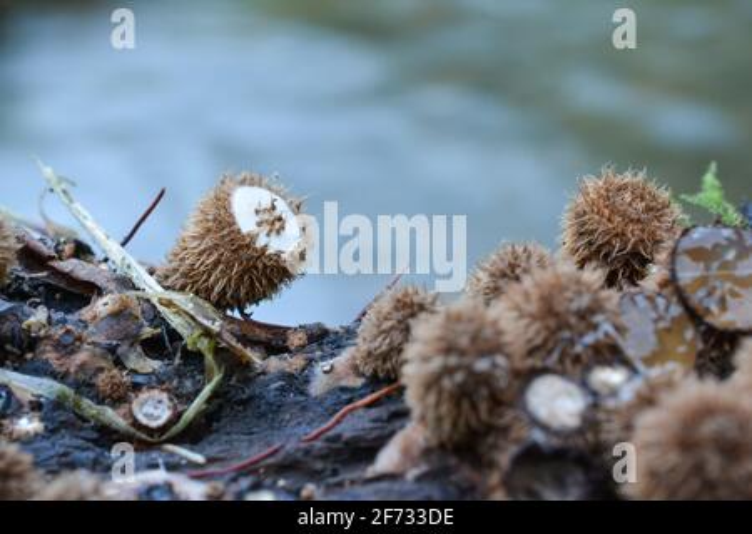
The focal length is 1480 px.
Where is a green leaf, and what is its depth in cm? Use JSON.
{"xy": [716, 199], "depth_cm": 11.4}
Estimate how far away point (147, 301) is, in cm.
10.4
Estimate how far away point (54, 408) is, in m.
0.094
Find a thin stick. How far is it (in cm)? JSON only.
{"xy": [304, 439], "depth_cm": 9.1}
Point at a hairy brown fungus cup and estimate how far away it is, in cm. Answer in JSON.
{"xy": [239, 244], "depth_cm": 10.3}
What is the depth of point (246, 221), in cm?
10.3
